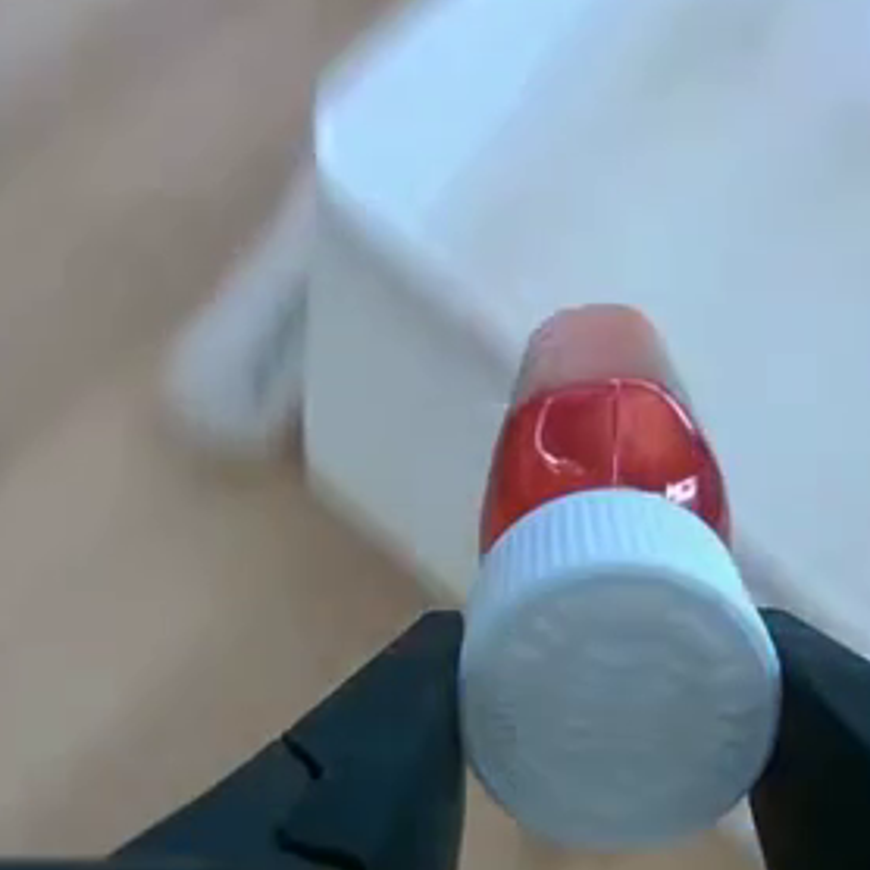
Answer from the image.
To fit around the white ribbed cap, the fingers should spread three centimetres.
